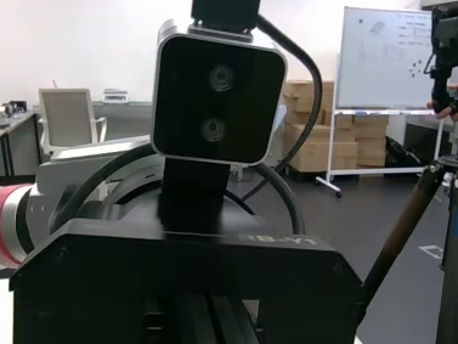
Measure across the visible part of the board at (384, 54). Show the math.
Real span ≈ 82.2 cm
Edges: (384, 10), (384, 106)
Span in pixels = 106 - 10 = 96 px
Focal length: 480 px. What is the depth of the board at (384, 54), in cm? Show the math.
Depth = focal length × real span / span in pixels = 480 × 82.2 / 96 = 411.0 cm
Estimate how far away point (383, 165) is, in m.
5.129
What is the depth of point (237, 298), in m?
0.157
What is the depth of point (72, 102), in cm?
381.1
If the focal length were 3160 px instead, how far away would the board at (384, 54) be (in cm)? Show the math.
Depth = focal length × real span / span in pixels = 3160 × 82.2 / 96 = 2705.8 cm
